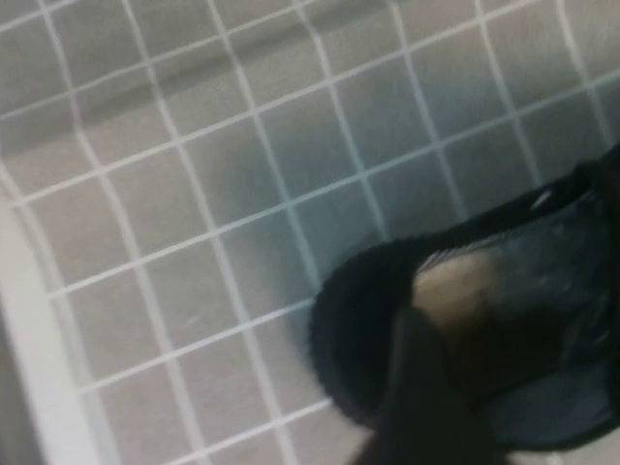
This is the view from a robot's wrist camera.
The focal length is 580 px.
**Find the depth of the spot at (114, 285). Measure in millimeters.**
It's 283mm away.

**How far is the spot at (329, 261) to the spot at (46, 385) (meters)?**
0.147m

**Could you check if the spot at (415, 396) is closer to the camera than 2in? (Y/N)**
N.

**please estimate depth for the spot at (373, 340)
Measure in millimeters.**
It's 258mm away.

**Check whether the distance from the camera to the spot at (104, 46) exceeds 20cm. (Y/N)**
Y.

